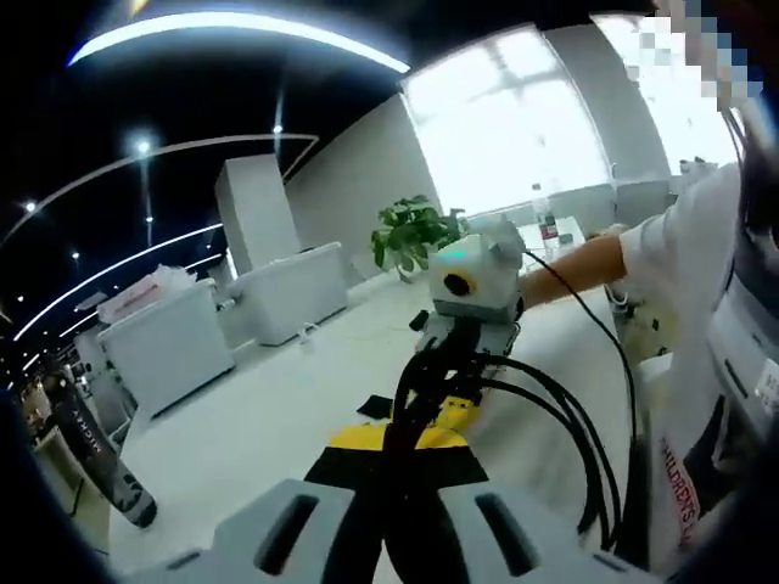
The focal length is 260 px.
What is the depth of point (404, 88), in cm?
224.3
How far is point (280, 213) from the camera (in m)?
2.882
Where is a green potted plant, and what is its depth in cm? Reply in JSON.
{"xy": [412, 231], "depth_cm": 94.2}
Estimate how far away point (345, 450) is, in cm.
7.5
